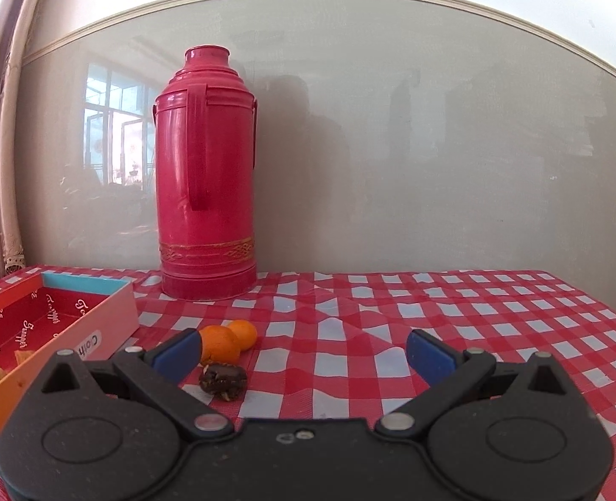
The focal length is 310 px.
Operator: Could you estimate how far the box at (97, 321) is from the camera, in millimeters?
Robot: 243mm.
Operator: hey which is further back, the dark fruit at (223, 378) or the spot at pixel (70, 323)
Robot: The spot at pixel (70, 323).
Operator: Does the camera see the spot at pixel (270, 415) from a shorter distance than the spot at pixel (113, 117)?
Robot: Yes.
